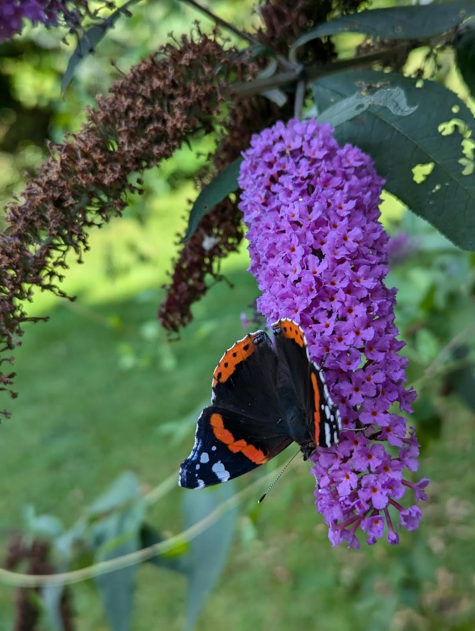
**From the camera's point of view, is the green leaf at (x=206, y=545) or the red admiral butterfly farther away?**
the green leaf

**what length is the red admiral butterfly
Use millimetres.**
61 mm

